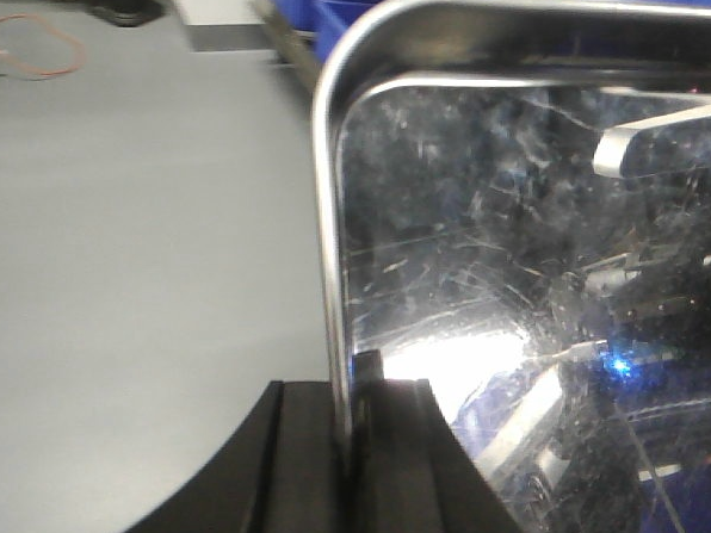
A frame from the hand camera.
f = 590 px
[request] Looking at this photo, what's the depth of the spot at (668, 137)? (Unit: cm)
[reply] From the viewpoint of this photo, the spot at (668, 137) is 19.5 cm away.
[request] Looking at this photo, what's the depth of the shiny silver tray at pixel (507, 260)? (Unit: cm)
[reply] From the viewpoint of this photo, the shiny silver tray at pixel (507, 260) is 17.4 cm away.
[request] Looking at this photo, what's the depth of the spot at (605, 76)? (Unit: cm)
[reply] From the viewpoint of this photo, the spot at (605, 76) is 18.7 cm away.
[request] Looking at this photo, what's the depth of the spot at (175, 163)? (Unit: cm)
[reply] From the viewpoint of this photo, the spot at (175, 163) is 161.6 cm away.
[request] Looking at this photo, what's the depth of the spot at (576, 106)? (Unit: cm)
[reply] From the viewpoint of this photo, the spot at (576, 106) is 18.2 cm away.
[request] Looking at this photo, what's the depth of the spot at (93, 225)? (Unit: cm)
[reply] From the viewpoint of this photo, the spot at (93, 225) is 157.7 cm away.
